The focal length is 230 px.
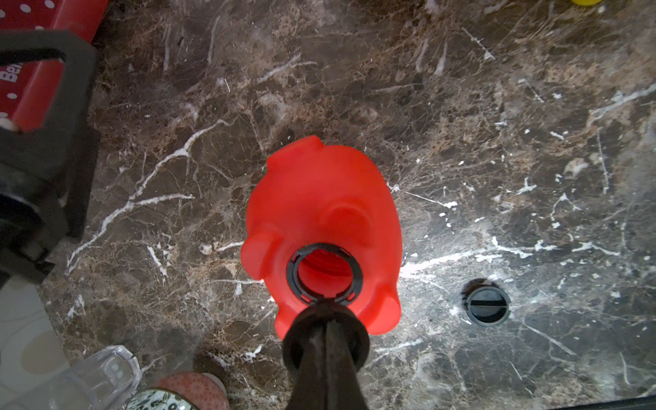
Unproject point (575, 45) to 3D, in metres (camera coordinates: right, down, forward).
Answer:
(0.183, -0.108, 0.168)

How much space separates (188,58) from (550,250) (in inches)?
14.62

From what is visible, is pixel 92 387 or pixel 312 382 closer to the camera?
pixel 312 382

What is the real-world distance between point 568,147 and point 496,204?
63 mm

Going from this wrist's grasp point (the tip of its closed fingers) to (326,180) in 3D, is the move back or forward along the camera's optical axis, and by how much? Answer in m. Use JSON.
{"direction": "forward", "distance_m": 0.027}

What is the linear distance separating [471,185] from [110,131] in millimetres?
385

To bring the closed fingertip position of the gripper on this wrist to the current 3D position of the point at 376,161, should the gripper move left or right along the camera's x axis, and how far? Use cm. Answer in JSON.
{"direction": "right", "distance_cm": 4.4}

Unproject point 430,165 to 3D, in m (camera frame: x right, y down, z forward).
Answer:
(0.090, -0.031, 0.199)

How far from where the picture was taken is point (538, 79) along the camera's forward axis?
175 millimetres

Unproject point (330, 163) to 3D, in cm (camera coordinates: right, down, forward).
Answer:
(0.2, -2.1, 13.0)

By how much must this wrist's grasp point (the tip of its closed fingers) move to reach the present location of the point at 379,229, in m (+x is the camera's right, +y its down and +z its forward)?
(0.028, -0.038, 0.029)

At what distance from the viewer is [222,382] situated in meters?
0.28

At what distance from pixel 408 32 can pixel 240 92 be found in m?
0.16

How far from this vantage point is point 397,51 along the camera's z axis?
19.3 cm

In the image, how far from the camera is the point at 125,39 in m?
0.24

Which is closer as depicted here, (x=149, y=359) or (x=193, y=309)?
(x=193, y=309)

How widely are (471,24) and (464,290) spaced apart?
0.676ft

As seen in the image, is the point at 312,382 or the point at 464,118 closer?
the point at 312,382

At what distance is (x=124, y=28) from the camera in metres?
0.24

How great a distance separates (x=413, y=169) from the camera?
202mm

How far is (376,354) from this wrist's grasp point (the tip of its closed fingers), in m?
0.17

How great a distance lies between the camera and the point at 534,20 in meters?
0.17

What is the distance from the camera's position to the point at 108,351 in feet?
0.99

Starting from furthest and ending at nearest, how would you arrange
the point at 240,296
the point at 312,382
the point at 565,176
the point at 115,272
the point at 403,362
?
the point at 115,272 > the point at 240,296 > the point at 403,362 > the point at 565,176 > the point at 312,382

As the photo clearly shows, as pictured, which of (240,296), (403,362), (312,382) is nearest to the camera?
(312,382)

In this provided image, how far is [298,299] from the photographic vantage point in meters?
0.14

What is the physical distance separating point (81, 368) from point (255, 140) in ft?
1.11
